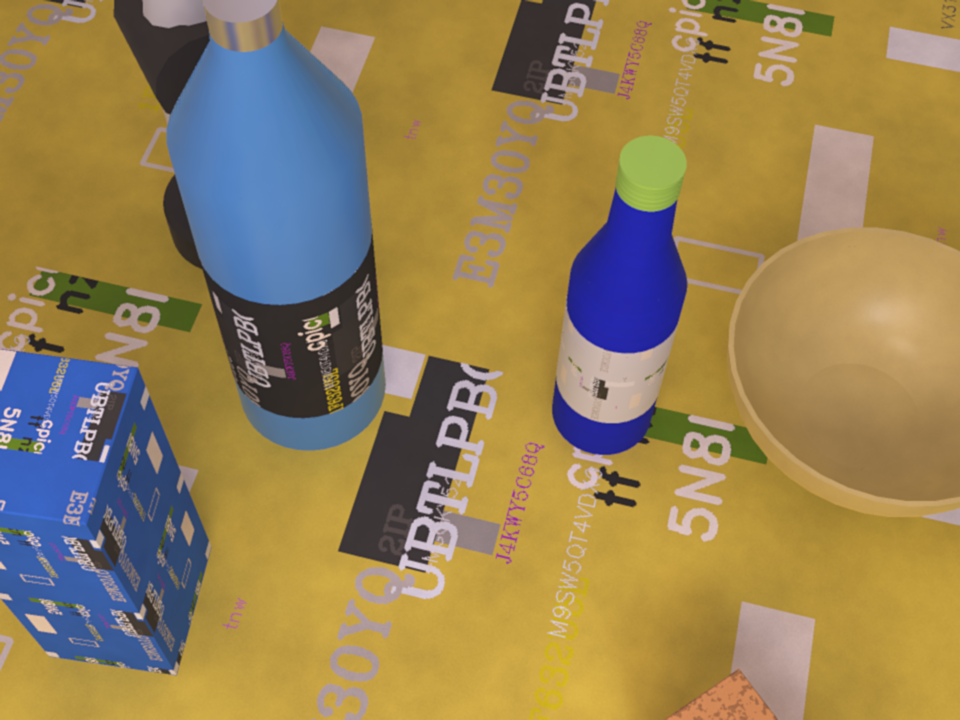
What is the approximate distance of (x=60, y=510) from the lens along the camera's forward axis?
20.30 inches

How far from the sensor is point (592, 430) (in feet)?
2.403

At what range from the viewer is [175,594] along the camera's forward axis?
658 millimetres

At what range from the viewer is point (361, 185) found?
0.594m

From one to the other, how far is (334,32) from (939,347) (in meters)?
0.472

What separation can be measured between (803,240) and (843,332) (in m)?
0.074

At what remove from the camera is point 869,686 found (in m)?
0.687

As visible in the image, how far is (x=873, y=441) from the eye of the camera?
759 mm

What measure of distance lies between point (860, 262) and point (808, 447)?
0.386 feet

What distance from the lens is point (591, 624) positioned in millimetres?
702

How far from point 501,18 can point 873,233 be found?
1.091ft

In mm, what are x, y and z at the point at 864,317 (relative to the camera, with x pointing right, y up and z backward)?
(237, 26, -789)

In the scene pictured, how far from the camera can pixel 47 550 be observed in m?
0.545

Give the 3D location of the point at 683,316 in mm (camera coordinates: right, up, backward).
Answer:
(128, 27, -807)

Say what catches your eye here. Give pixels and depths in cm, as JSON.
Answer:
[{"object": "box", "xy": [94, 515], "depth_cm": 52.1}, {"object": "bowl", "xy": [855, 368], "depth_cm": 78.5}]

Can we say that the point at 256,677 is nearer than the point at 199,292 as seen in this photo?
Yes

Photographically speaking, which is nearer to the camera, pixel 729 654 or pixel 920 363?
pixel 729 654

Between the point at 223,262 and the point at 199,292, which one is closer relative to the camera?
the point at 223,262
